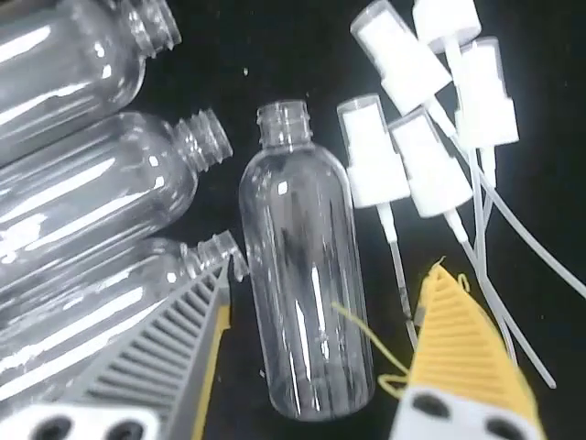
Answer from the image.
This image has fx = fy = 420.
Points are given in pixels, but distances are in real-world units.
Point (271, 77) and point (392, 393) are 150 millimetres apart.
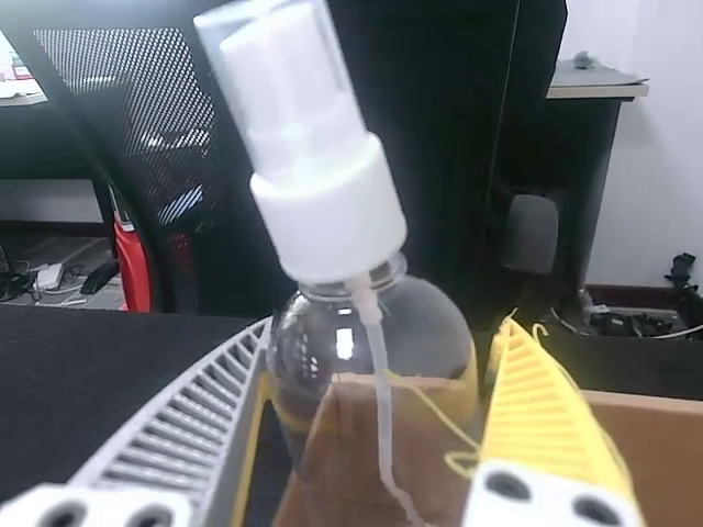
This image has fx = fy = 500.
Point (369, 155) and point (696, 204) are 1874 millimetres apart.
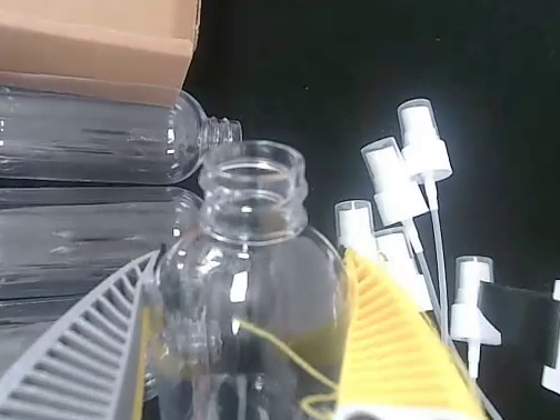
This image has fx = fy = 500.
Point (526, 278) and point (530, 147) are 82 millimetres apart.
